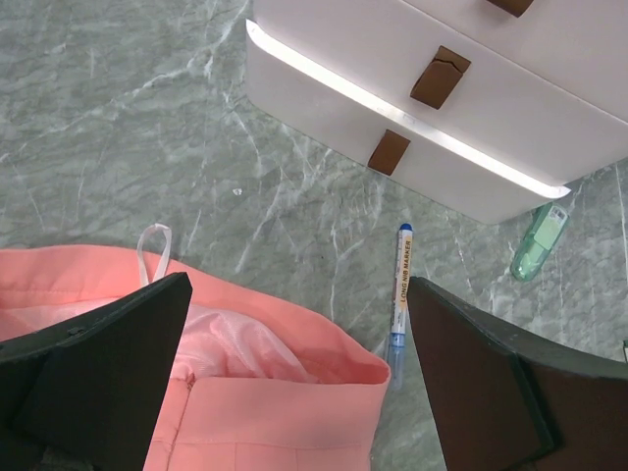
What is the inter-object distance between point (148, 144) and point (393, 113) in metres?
0.197

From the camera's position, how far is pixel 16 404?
2.52 inches

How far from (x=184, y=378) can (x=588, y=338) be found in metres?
0.350

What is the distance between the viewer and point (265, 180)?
325mm

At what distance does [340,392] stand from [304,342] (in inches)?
2.31

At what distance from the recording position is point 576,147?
23.7 centimetres

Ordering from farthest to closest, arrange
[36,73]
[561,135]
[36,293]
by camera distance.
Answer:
[36,73], [36,293], [561,135]

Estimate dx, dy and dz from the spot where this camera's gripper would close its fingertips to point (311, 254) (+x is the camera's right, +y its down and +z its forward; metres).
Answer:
(0.005, -0.004, 0.168)

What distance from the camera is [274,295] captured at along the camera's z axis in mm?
304

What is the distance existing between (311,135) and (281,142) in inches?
1.08

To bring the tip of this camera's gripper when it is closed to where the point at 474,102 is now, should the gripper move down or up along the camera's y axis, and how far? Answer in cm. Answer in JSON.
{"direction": "up", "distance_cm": 10.0}

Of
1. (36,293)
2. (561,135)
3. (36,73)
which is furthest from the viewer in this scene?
(36,73)

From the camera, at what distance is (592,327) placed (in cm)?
35.0

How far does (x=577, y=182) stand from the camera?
386 millimetres

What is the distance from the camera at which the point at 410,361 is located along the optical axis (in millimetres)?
312

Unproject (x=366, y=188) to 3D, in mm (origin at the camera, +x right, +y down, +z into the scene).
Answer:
(48, -43, 341)

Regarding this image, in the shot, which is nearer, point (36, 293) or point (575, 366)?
point (575, 366)

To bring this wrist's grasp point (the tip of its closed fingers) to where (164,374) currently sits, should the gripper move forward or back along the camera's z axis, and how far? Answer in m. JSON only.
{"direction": "back", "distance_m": 0.023}

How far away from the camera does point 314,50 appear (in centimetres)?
26.3

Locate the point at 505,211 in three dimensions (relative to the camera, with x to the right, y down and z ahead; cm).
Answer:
(16.3, -2.2, 32.3)

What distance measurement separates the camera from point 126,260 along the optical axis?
0.272 m

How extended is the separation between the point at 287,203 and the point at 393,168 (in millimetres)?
91

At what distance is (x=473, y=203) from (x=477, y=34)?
0.545 feet

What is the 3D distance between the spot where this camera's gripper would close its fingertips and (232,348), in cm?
14.0

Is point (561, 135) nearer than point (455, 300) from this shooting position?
No

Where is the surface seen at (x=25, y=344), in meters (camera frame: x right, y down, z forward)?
(-0.060, 0.022, 0.079)

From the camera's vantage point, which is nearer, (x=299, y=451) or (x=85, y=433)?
(x=85, y=433)
